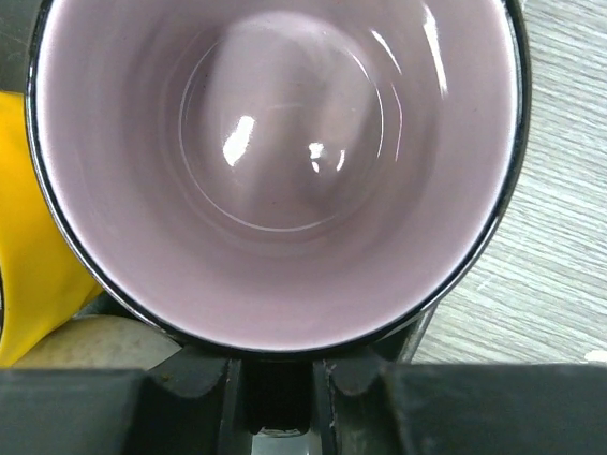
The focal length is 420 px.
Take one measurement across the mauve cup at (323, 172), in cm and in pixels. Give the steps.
Actual span ≈ 9.2 cm
Edge pixels: (38, 172), (518, 172)
Span in pixels = 518 - 38 = 480 px
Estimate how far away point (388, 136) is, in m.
0.126
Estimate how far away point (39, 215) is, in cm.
10.7
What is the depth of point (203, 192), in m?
0.132
